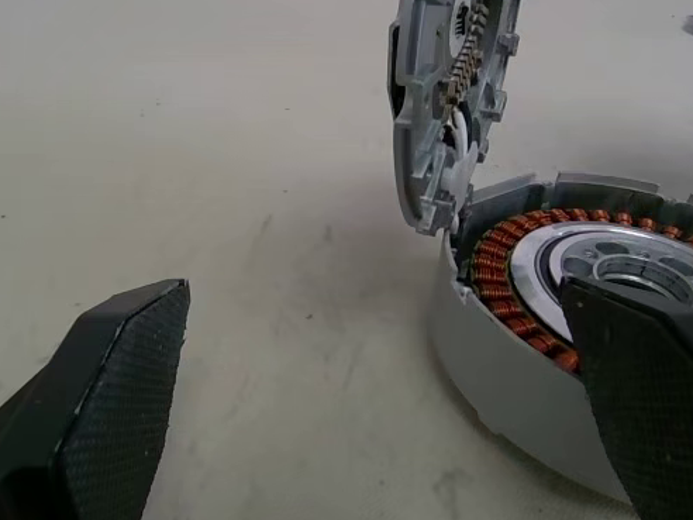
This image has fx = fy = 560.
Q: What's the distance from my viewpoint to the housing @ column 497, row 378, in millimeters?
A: The camera is 114 millimeters from the housing @ column 497, row 378.
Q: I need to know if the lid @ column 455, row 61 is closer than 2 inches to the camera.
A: No.
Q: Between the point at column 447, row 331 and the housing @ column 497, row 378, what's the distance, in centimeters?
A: Straight line: 1.7 centimeters.
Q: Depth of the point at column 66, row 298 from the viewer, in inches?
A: Roughly 6.0 inches.
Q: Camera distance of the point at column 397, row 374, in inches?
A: 5.5 inches, roughly.
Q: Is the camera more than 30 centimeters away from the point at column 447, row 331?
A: No.
